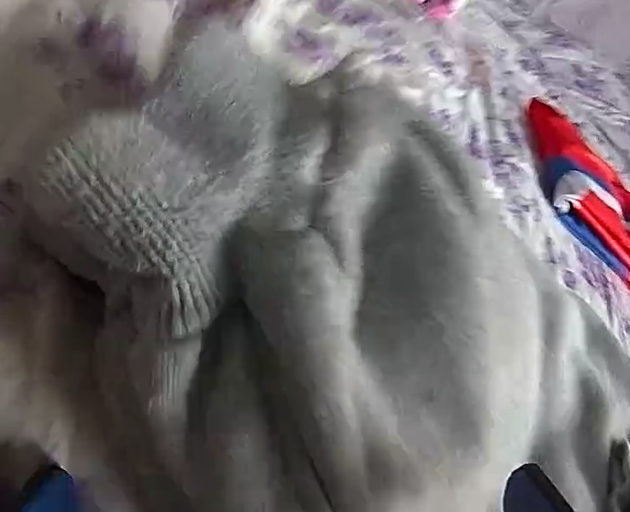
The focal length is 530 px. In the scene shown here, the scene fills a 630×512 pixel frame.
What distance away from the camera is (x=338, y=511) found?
0.351 ft

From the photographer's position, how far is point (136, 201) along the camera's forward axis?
0.115 metres

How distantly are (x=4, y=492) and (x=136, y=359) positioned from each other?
0.145 ft

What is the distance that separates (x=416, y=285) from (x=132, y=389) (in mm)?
75

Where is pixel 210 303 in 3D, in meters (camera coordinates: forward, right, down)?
(0.119, -0.024, 0.011)

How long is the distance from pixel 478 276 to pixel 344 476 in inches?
2.51

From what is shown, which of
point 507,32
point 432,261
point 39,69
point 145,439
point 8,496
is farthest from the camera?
point 507,32

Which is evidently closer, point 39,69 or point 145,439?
point 145,439

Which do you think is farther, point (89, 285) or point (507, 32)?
point (507, 32)

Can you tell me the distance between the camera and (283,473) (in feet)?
0.363

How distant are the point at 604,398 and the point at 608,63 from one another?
0.779m

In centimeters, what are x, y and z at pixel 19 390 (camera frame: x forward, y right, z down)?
(10.4, -6.8, 2.9)

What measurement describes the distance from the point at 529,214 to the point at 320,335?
13.11 inches

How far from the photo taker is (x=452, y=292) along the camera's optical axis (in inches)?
5.24

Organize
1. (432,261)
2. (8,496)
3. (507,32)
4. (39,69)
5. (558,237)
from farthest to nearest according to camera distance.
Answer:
(507,32) > (558,237) > (39,69) > (432,261) > (8,496)

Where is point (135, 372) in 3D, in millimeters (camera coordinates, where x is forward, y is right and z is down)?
(115, -42, 26)

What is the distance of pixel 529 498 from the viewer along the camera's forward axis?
0.094 metres

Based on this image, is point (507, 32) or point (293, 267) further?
point (507, 32)

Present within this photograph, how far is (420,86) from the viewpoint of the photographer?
35.5cm

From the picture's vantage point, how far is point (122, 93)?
17.5 cm

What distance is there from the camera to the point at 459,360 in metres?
0.130

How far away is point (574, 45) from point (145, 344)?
91.9cm

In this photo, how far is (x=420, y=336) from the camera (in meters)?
0.129
